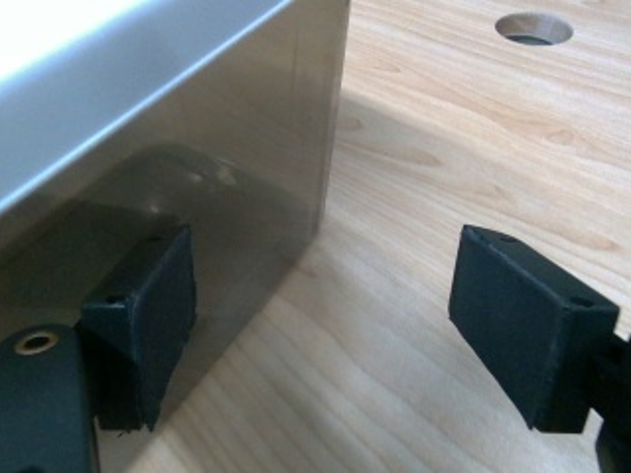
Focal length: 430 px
**Question:** how far is the surface at [515, 424] from the surface at [351, 211] in real life
**Answer:** 10.7 cm.

**Question:** Is the surface at [466, 162] nearer the camera than the surface at [618, 371], or is it the reverse?
**Answer:** The surface at [618, 371].

**Question:** More than 39 cm between the camera and the surface at [351, 211]?
**Answer:** No.

**Question:** Tell me how far into the scene the surface at [361, 316] sits, measured from the camera.
**Answer:** 17.1 cm.

**Question:** Has the surface at [330, 385] got more than 9.8 cm of space between it and the camera?
**Answer:** Yes.

**Question:** I'd like the distance from the camera to the surface at [515, 424].
**Answer:** 14.5 cm.

**Question:** Work out how far the surface at [568, 186] is from the camera's viewpoint.
**Answer:** 21.4 cm.

